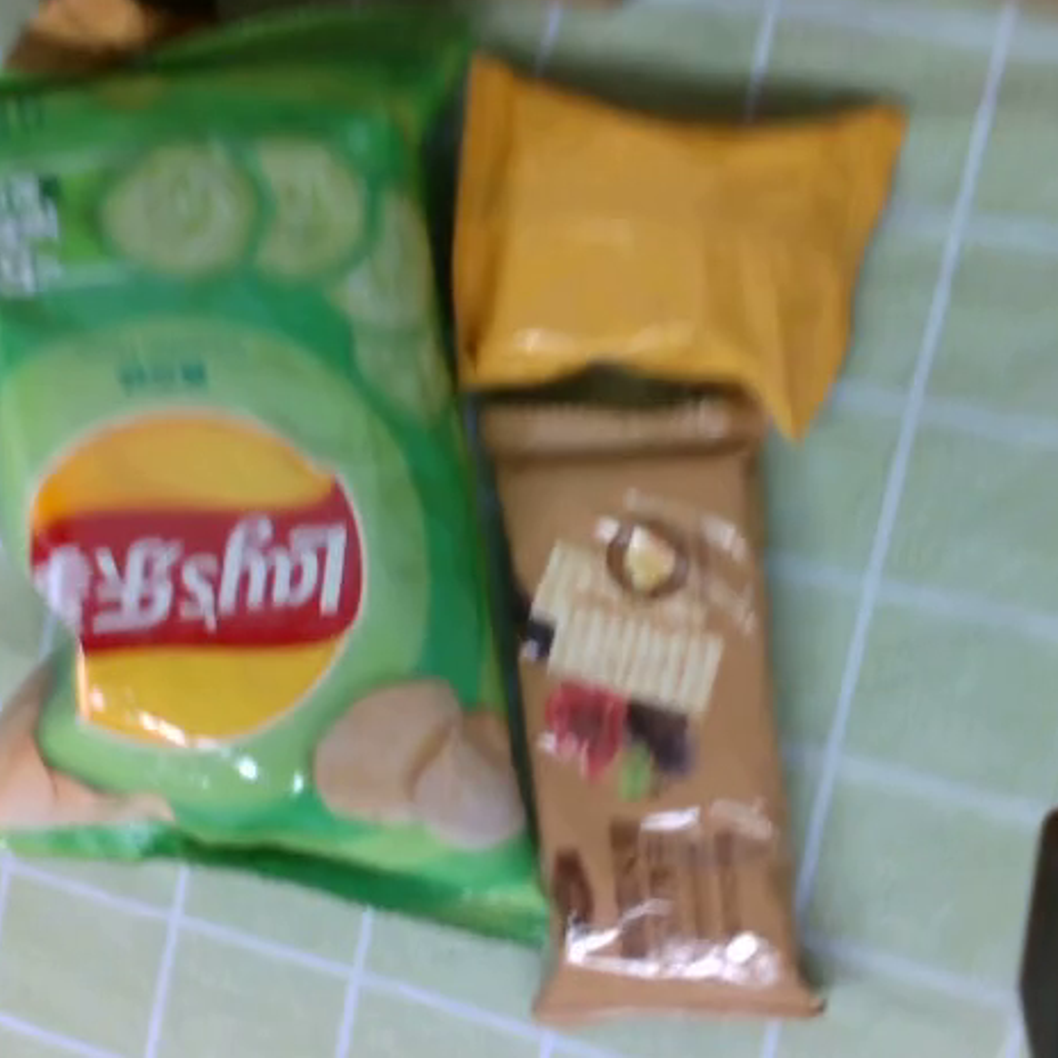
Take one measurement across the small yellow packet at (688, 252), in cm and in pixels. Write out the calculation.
Actual size ≈ 8.4 cm
Edge pixels: (456, 226), (855, 271)
Size in pixels = √((855 − 456)² + (271 − 226)²) = 402 px
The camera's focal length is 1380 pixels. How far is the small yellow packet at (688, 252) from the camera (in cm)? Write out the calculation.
Distance from the camera = focal length × actual size ÷ size in pixels = 1380 × 8.4 ÷ 402 = 28.8 cm
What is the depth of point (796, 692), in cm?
30.1
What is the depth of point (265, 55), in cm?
29.8
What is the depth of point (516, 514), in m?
0.300
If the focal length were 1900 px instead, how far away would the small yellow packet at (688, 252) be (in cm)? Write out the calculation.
Distance from the camera = focal length × actual size ÷ size in pixels = 1900 × 8.4 ÷ 402 = 39.7 cm
